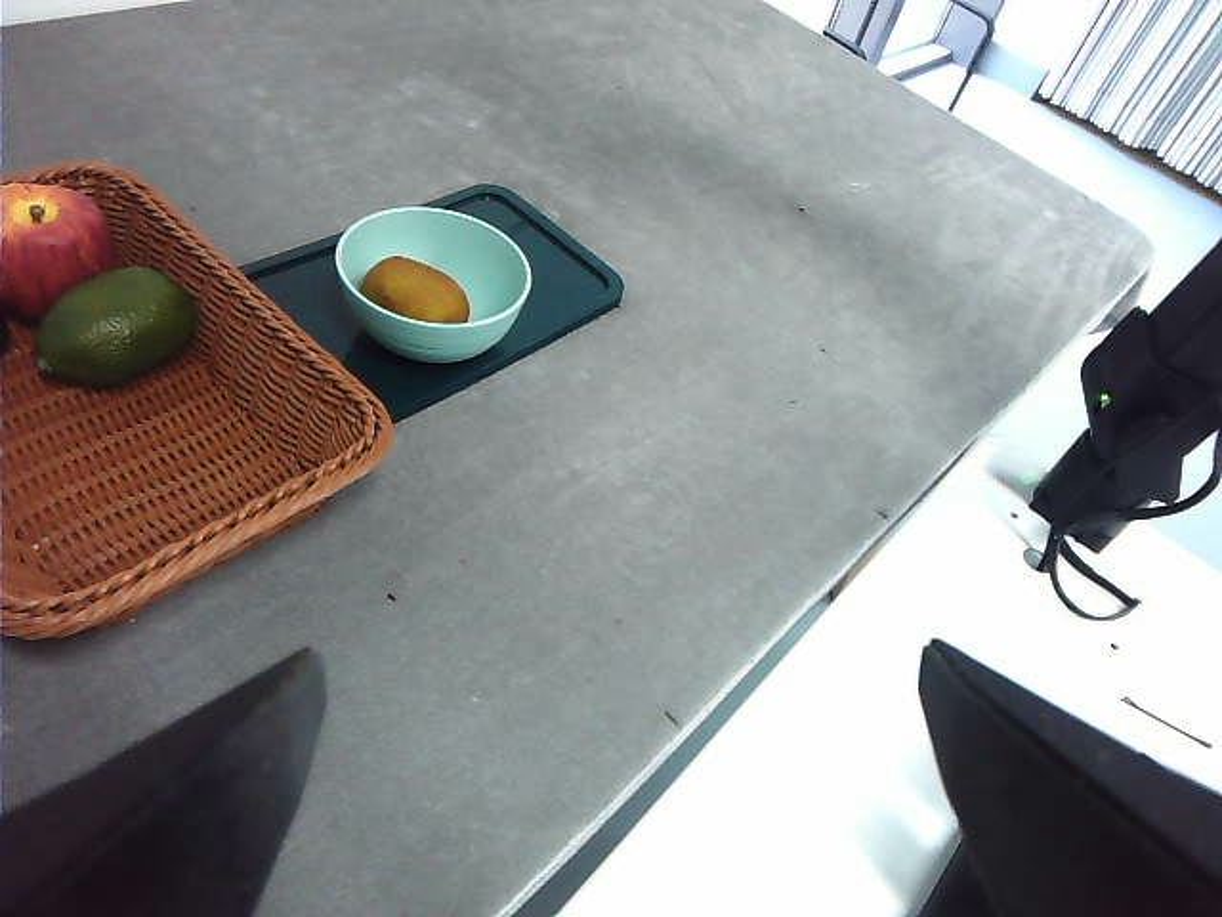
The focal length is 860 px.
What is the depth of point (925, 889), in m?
0.42
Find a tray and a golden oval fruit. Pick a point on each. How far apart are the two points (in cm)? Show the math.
Tray: at (556, 287), depth ≈ 65.2 cm
Golden oval fruit: at (415, 287), depth ≈ 54.3 cm
Difference across the image ≈ 8.3 cm
Depth difference = 65.2 − 54.3 = 10.9 cm
Straight-line distance = √(difference across the image² + depth difference²) = √(8.3² + 10.9²) = 13.7 cm
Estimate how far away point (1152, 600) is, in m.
0.57
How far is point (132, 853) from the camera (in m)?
0.08
